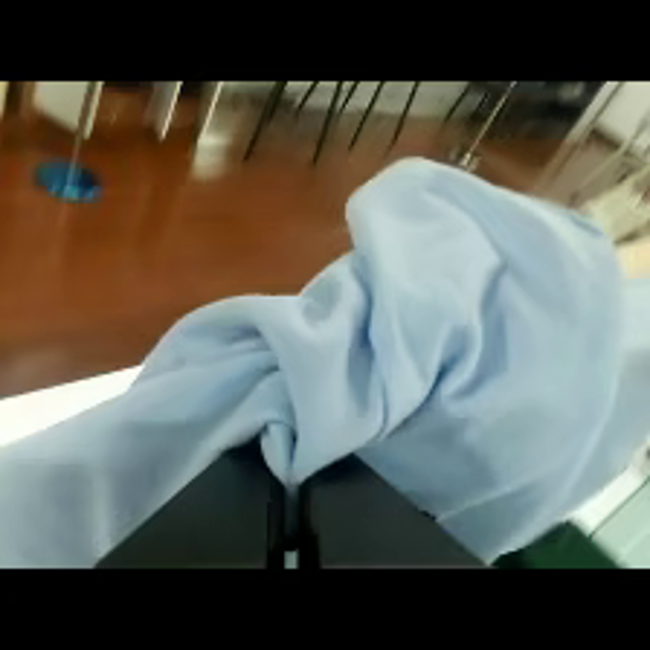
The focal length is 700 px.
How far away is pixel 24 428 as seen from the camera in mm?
778

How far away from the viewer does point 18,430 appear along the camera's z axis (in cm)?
77.2

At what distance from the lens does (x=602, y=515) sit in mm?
1035
